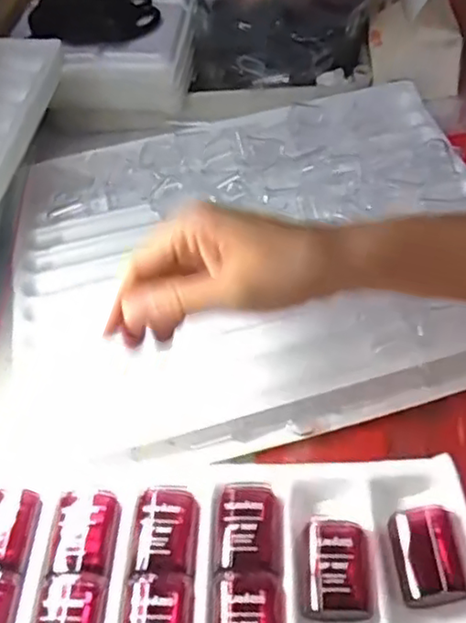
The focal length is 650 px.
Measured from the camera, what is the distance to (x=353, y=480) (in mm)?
355

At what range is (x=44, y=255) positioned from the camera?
0.54 metres

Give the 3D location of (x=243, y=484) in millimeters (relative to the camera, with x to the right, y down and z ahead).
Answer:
(6, 89, 350)

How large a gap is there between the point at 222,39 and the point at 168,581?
528 mm

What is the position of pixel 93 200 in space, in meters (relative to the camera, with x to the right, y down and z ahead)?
(-0.123, -0.101, 0.576)

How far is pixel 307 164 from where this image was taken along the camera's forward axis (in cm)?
56.6

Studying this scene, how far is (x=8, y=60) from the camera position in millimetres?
573

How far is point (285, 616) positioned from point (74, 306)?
27.6cm

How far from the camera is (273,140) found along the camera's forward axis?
23.01 inches

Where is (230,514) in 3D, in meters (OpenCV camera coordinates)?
(-0.001, 0.100, 0.335)

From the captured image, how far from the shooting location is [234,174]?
1.851ft

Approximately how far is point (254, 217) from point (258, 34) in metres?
0.37

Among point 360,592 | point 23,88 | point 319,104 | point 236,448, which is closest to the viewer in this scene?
point 360,592

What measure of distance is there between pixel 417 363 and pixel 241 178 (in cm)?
22.6

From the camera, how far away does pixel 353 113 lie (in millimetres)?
611

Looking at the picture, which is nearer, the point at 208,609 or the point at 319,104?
the point at 208,609

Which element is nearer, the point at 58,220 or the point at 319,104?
the point at 58,220

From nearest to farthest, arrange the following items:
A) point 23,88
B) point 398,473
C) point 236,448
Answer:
point 398,473, point 236,448, point 23,88

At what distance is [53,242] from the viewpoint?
1.805 feet

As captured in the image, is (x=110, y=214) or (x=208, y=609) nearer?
(x=208, y=609)

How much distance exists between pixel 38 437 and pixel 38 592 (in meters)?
0.14

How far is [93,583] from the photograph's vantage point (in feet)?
1.06

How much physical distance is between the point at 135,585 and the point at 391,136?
1.501 feet
